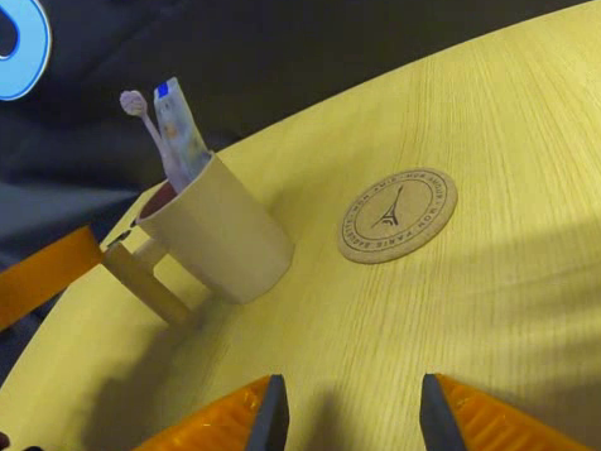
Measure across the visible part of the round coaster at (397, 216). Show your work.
Actual size ~ 9.5 cm
Opposite edges: (339, 244), (454, 187)
Size in pixels = sqrt((454 - 339)**2 + (244 - 187)**2) = 128 px
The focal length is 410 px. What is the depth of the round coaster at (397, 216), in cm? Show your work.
Distance from the camera = focal length * actual size / size in pixels = 410 * 9.5 / 128 = 30.4 cm
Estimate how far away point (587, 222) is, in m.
0.185
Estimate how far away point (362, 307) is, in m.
0.234
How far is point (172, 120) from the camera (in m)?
0.265
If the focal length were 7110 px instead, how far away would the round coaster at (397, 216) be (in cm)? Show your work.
Distance from the camera = focal length * actual size / size in pixels = 7110 * 9.5 / 128 = 527.7 cm
